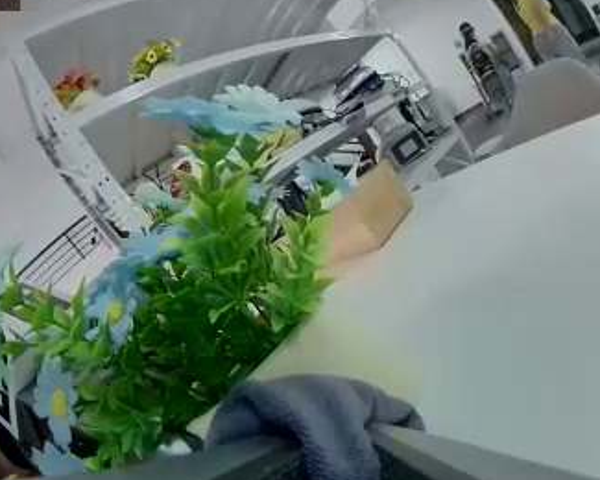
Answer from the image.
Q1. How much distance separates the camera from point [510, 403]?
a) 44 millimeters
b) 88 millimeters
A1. b

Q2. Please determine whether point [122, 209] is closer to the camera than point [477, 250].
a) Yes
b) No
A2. b

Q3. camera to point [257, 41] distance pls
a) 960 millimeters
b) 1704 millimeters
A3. b

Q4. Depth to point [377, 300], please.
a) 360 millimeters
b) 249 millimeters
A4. b

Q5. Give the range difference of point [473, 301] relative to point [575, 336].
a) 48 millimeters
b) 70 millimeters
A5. b

